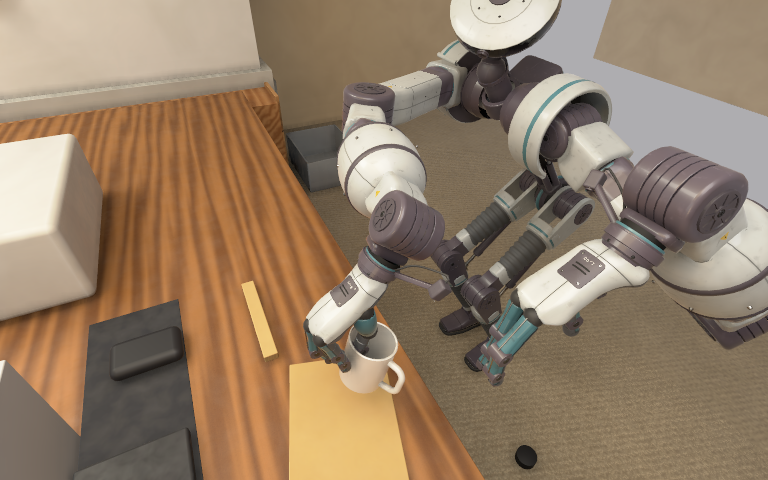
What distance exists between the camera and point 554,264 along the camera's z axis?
47.8 centimetres

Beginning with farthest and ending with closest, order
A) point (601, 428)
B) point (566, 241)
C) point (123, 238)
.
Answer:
point (566, 241)
point (601, 428)
point (123, 238)

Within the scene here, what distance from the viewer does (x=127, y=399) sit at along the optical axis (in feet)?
2.614

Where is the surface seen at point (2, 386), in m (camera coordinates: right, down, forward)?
(-0.528, 0.203, 0.566)

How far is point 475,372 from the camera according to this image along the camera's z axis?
1698 millimetres

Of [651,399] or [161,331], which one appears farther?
[651,399]

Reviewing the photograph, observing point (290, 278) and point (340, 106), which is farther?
point (340, 106)

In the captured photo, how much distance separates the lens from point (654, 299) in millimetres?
2033

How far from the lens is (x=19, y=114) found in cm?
189.0

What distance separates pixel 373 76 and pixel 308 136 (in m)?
0.978

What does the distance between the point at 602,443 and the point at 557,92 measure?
128.3 centimetres

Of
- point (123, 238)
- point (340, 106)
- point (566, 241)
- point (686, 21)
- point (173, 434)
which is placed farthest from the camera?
point (686, 21)

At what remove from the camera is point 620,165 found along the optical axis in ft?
2.772

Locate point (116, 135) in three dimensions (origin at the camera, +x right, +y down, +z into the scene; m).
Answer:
(-1.110, -0.434, 1.696)

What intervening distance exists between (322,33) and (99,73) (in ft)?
5.568

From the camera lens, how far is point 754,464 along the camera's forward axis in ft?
4.698

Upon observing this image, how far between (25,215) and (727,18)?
5529 millimetres

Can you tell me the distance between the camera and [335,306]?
580mm

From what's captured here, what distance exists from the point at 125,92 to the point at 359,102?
1751 mm

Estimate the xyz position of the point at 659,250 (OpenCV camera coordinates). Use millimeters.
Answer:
(289, 11, 429)

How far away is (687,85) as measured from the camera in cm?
441.8

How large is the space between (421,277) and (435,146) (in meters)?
1.517

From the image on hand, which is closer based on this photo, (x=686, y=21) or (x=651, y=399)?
(x=651, y=399)
